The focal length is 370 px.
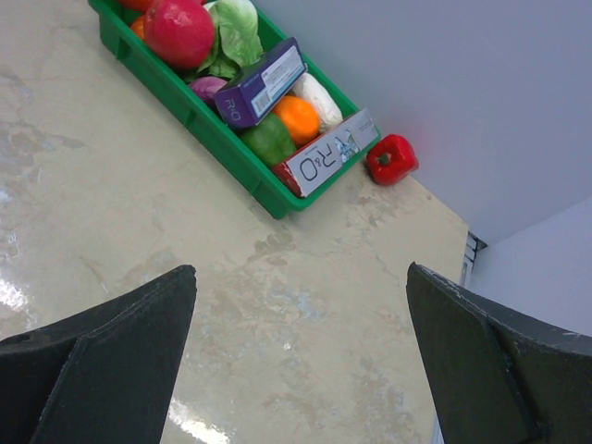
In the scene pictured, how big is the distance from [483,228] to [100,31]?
2.270ft

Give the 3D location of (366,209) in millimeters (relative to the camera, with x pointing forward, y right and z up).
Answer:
(575, 100, 28)

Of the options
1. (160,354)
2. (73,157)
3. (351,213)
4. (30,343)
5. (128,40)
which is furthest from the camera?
(351,213)

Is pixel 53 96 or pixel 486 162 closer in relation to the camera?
pixel 53 96

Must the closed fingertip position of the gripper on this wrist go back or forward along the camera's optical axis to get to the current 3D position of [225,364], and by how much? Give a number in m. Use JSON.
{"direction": "forward", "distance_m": 0.216}

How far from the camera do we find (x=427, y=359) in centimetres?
12.4

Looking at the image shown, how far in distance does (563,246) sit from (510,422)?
1.916 ft

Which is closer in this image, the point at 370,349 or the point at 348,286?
the point at 370,349

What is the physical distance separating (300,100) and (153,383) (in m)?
0.483

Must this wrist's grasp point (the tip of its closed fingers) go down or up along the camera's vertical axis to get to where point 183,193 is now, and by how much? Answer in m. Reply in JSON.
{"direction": "up", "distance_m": 0.058}

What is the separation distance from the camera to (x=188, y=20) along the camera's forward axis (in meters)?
0.404

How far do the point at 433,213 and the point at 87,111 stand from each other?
0.552 m

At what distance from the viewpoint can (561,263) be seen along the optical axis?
1.729 ft

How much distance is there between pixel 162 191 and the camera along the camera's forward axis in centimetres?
42.1

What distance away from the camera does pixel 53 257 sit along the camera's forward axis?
336mm

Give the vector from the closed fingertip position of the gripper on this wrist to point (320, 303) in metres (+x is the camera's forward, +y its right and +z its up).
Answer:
(0.303, 0.023, -0.077)

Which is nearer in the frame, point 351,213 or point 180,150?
point 180,150

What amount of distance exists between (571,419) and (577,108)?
1.934 ft

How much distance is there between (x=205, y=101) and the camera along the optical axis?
0.439 metres

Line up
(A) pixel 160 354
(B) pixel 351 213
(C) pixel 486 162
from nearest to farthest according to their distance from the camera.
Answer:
(A) pixel 160 354, (B) pixel 351 213, (C) pixel 486 162

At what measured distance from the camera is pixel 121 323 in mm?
88

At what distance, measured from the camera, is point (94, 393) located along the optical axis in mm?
78

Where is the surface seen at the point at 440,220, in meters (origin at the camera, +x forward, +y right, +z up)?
(0.656, 0.248, 0.013)

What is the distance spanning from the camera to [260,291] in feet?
1.382

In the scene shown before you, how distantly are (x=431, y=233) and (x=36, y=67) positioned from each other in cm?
60.3

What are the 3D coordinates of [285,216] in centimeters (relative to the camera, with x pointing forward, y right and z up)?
(49.0, -2.4, 1.4)

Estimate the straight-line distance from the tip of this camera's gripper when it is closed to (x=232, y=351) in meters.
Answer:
0.261
